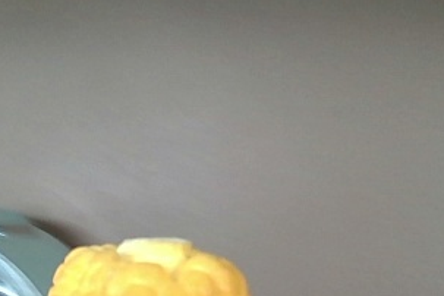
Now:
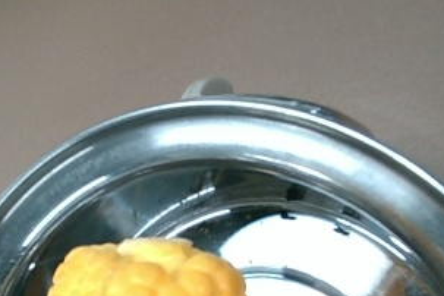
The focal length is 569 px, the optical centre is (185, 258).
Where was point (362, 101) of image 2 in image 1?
[58, 186]
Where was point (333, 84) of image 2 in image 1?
[42, 173]
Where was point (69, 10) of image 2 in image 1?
out of view
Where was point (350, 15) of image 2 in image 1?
[55, 131]
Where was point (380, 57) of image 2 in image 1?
[69, 161]
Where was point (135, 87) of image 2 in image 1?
out of view
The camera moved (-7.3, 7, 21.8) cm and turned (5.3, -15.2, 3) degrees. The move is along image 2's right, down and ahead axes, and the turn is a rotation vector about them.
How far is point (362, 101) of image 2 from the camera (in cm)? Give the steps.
Match in image 1: (58, 186)
Lens distortion: small
Corrected for the turn = (58, 186) rotated by (-5.3, 15.2, -3) degrees = (209, 243)
Parallax in x = 209 - 362 = -153 px
Pixels from centre = 209 - 185 = 24 px
Depth = (focal length · move right - pixels from centre · move ahead) / parallax = (569 · (-7.3) - 24 · 21.8) / (-153) = (-4153.7 - 523.2) / (-153) = -4676.9 / (-153) = 30.6 cm
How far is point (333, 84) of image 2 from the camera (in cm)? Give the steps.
Match in image 1: (42, 173)
Lens distortion: small
Corrected for the turn = (42, 173) rotated by (-5.3, 15.2, -3) degrees = (194, 232)
Parallax in y = 232 - 84 = 148 px
Pixels from centre = 232 - 258 = -26 px
Depth = (focal length · move down - pixels from centre · move ahead) / parallax = (569 · 7 - (-26) · 21.8) / 148 = (3983 - (-566.8)) / 148 = 4549.8 / 148 = 30.7 cm
